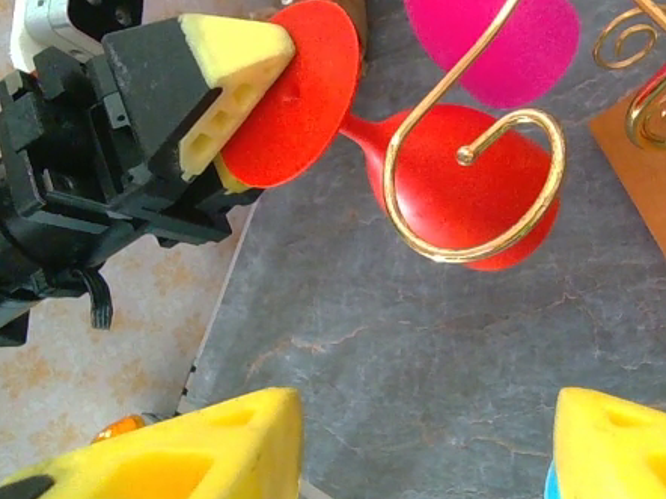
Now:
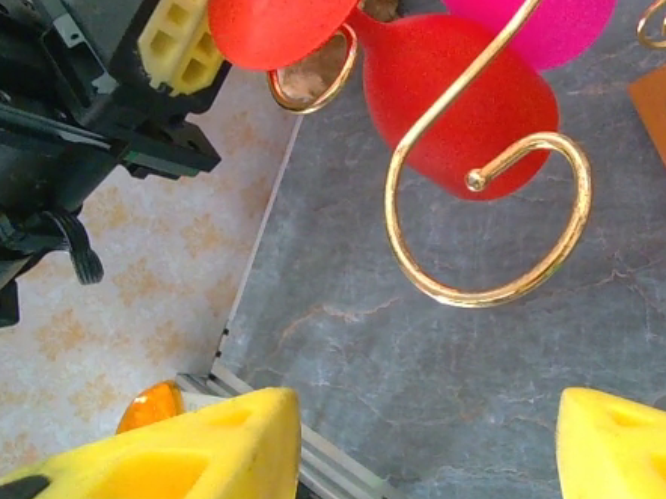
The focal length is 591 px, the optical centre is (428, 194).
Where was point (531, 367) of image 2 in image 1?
[489, 388]
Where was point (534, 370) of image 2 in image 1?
[492, 390]
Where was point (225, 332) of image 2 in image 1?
[192, 369]
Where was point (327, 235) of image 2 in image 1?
[296, 270]
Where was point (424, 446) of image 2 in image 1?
[387, 472]
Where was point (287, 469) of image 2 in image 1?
on the gripper
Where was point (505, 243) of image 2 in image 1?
[465, 271]
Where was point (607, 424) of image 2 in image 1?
on the gripper
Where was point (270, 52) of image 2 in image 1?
moved
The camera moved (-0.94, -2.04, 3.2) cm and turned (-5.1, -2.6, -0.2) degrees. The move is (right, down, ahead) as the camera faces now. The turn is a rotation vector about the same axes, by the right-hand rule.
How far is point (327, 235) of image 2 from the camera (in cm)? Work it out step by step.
Same point in image 1: (296, 270)
Lens distortion: small
Corrected for the turn = (296, 270) rotated by (5.1, 2.6, 0.2) degrees = (325, 216)
Disparity in y = 216 - 235 = -19 px
Pixels from centre = 216 - 194 = 22 px
Depth = (focal length * move down - pixels from centre * move ahead) / disparity = (591 * (-2.04) - 22 * 3.2) / (-19) = (-1205.64 - 70.4) / (-19) = -1276.04 / (-19) = 67.2 cm
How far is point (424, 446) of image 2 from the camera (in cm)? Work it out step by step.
Same point in image 1: (387, 472)
Lens distortion: small
Corrected for the turn = (387, 472) rotated by (5.1, 2.6, 0.2) degrees = (414, 410)
Disparity in y = 410 - 446 = -36 px
Pixels from centre = 410 - 194 = 216 px
Depth = (focal length * move down - pixels from centre * move ahead) / disparity = (591 * (-2.04) - 216 * 3.2) / (-36) = (-1205.64 - 691.2) / (-36) = -1896.84 / (-36) = 52.7 cm
